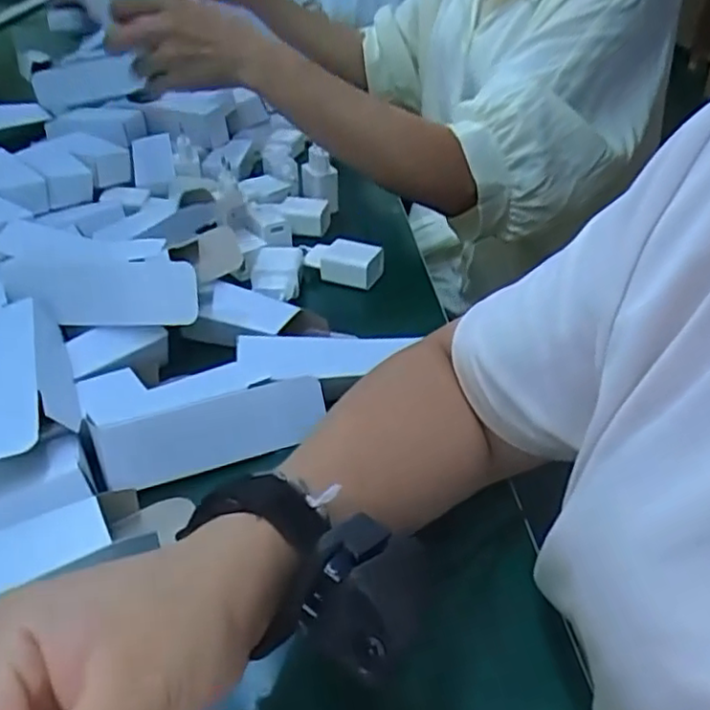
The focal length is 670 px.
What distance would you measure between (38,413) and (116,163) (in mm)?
405

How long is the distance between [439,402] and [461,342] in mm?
33

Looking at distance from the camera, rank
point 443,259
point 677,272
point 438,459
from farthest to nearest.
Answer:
point 443,259
point 438,459
point 677,272

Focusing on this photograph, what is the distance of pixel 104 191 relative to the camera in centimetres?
68.1

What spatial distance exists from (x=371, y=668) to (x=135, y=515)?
0.707 feet

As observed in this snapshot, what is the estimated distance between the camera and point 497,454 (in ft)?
1.150

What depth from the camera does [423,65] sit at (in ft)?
2.829

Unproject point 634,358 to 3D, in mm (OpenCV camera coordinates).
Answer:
(96, 1, 231)

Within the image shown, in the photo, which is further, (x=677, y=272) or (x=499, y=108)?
(x=499, y=108)

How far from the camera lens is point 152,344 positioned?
0.451 metres

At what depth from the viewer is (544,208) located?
2.046ft

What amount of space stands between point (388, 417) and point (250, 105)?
0.629m

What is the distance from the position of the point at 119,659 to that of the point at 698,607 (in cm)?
15.5

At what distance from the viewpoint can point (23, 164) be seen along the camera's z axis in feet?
2.181

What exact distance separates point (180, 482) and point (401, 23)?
28.32 inches

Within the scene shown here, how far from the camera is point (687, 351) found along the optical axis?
213mm

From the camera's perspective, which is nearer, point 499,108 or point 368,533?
point 368,533

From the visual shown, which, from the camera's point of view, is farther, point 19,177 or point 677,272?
point 19,177

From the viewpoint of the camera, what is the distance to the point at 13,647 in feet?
0.554

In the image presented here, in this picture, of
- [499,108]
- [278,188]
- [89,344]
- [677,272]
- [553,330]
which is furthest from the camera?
[278,188]

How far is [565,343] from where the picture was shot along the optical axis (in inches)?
10.77

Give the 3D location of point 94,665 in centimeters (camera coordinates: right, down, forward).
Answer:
(-6.6, 7.8, 16.9)

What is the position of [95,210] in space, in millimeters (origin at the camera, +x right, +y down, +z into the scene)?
(-247, -137, 638)
